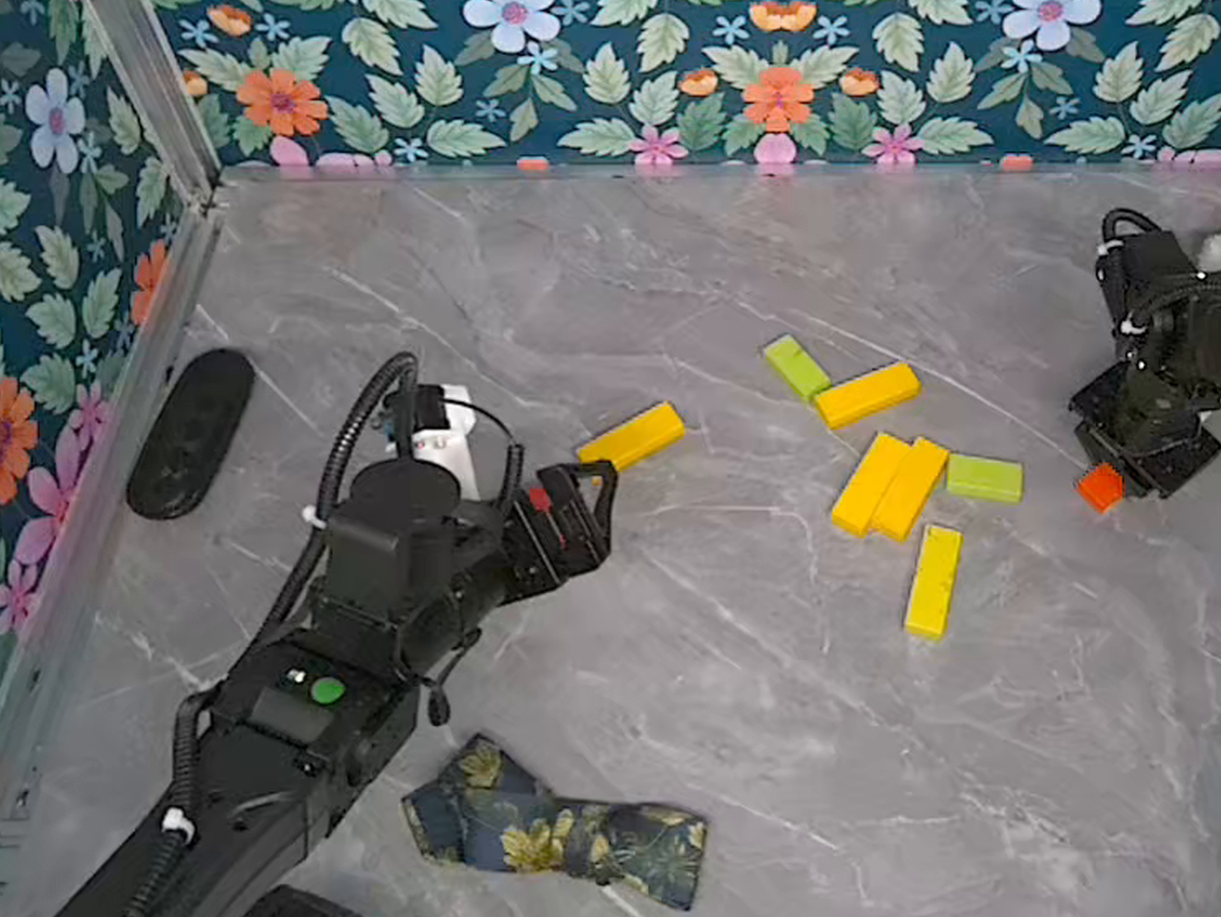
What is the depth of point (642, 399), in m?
1.05
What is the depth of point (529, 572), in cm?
72.5
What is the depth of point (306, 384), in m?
1.07
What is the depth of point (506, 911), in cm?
80.6
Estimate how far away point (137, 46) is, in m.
1.11
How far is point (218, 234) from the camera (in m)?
1.19
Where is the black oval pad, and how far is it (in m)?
(203, 397), 1.014 m
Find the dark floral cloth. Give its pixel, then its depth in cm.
(484, 807), 80.6 cm
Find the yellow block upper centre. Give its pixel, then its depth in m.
(889, 387), 1.054 m
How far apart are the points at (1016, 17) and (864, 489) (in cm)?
46.8
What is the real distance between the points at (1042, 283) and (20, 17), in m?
0.92
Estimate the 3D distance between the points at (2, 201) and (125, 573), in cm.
31.2
